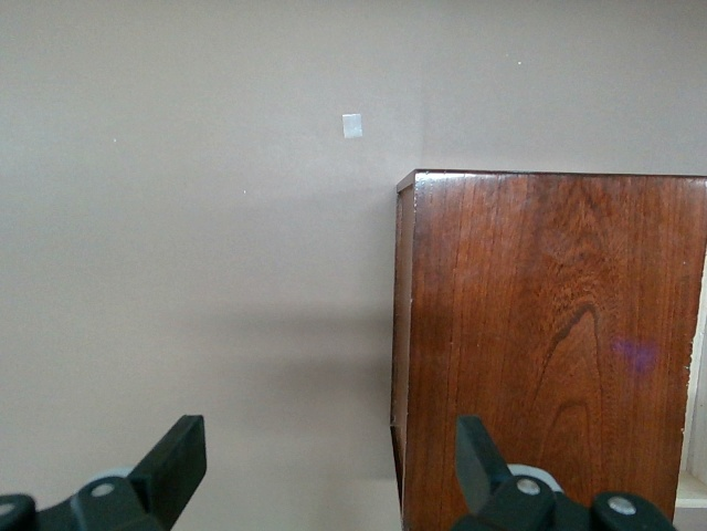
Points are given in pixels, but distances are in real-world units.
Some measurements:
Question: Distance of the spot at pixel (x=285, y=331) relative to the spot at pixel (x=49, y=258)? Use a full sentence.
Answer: A straight line from the spot at pixel (x=49, y=258) to the spot at pixel (x=285, y=331) would be 338 millimeters long.

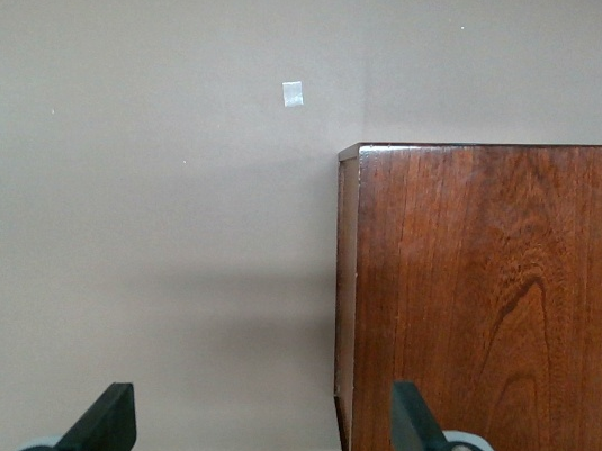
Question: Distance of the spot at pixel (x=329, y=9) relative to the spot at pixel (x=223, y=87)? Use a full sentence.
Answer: A straight line from the spot at pixel (x=223, y=87) to the spot at pixel (x=329, y=9) would be 164 millimeters long.

